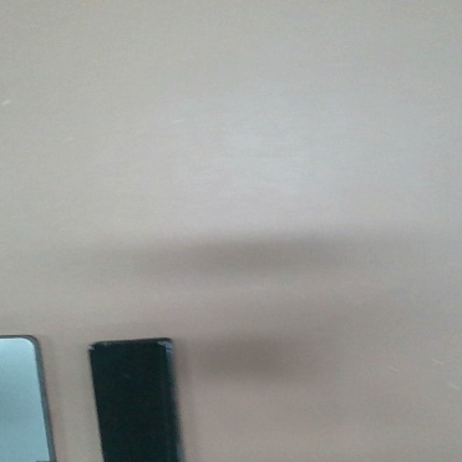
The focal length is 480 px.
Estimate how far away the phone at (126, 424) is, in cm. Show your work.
True size ≈ 7.0 cm
Edge pixels: (100, 427), (176, 420)
Size in pixels = √((176 - 100)² + (427 - 420)²) = 76 px
Depth = focal length · true size / size in pixels = 480 · 7.0 / 76 = 44.2 cm
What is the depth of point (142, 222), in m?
0.396
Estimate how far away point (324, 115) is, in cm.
37.4
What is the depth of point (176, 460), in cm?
42.9
